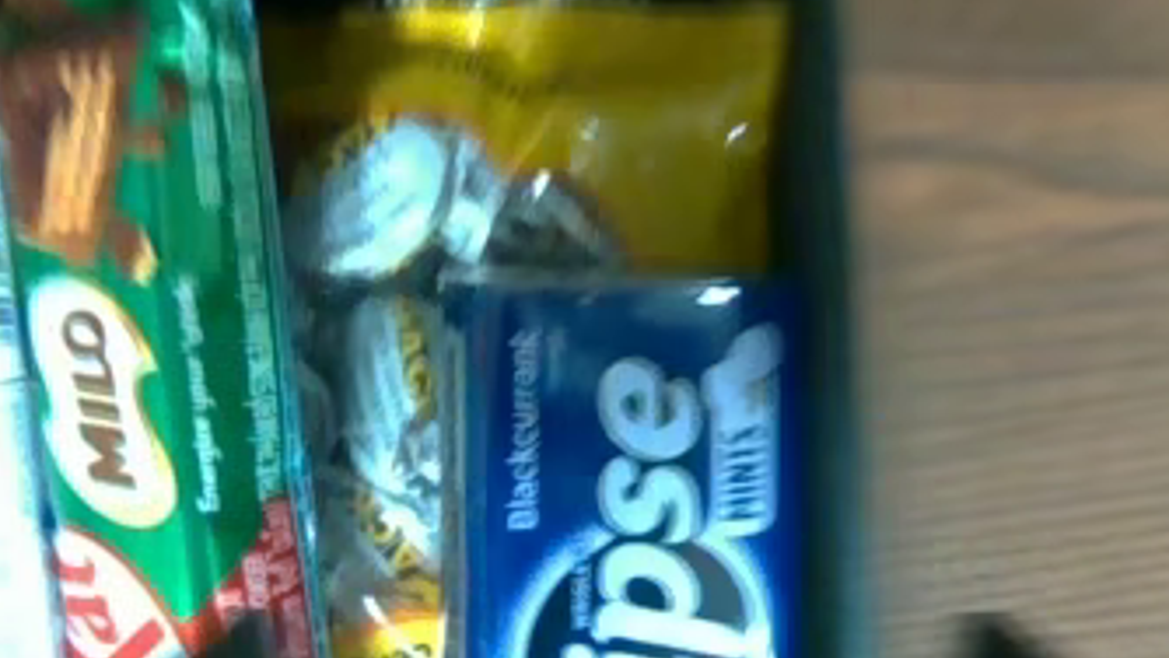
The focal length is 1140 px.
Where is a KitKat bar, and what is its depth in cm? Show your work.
Position in the image: (120, 36)
Opposite edges: (42, 427), (291, 390)
Size in pixels = sqrt((291 - 42)^2 + (427 - 390)^2) = 252 px
Real size: about 2.7 cm
Depth = focal length * real size / size in pixels = 1140 * 2.7 / 252 = 12.2 cm
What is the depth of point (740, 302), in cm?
12.2
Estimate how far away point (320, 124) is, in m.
0.152
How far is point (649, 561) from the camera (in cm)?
12.3
